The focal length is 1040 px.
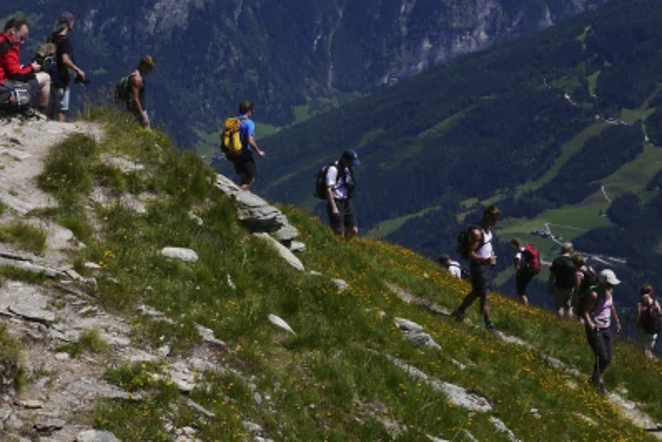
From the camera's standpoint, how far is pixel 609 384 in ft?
85.0

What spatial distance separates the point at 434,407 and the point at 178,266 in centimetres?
469

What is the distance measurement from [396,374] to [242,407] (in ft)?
13.7

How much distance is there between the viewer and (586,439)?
64.2 ft

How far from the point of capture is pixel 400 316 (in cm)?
2196

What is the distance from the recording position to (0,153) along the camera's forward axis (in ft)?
68.0

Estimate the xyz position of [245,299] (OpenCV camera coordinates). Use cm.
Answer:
(-142, 131, 1722)

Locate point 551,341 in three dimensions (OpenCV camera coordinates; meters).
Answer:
(5.55, 3.04, 26.89)

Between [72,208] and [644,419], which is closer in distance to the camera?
[72,208]

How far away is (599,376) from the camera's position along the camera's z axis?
24717mm

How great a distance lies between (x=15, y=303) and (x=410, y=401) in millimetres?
6196

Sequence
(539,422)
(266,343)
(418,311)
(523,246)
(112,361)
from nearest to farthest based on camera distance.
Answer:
(112,361), (266,343), (539,422), (418,311), (523,246)

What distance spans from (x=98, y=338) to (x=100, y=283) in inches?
76.4

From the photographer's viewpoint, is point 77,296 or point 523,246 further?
point 523,246

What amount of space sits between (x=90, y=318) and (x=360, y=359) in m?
4.64

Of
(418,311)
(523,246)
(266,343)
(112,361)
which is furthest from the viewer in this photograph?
(523,246)

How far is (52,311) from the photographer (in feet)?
46.5

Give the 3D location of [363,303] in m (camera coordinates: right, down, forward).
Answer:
(0.64, 1.65, 20.99)

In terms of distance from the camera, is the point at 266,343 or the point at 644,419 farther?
the point at 644,419

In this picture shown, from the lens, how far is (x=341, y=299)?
773 inches

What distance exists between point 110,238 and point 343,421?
5525mm

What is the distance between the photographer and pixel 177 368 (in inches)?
542

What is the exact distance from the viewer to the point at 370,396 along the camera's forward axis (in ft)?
52.0
